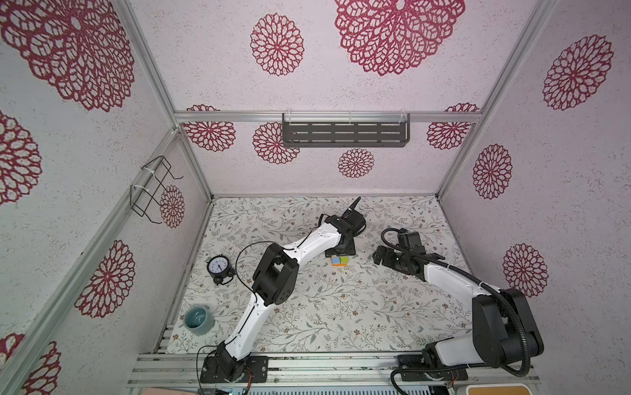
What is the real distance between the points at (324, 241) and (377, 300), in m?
0.402
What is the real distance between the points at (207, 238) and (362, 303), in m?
0.712
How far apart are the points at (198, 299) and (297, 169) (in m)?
0.686
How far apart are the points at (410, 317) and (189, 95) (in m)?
1.131
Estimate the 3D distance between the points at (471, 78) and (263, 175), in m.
0.912
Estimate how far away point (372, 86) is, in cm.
88.2
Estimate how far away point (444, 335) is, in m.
0.821
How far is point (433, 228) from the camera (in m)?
1.111
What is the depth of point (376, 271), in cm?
97.3
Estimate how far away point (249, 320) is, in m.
0.613
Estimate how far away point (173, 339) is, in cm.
81.5
